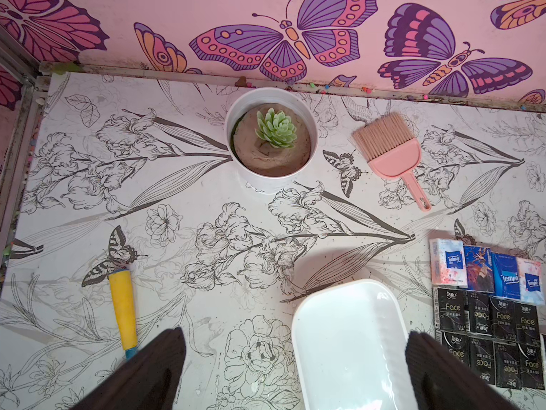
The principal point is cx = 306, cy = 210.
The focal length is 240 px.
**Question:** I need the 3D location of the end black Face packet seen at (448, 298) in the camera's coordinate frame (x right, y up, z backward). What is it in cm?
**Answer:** 25.5, -14.2, -40.7

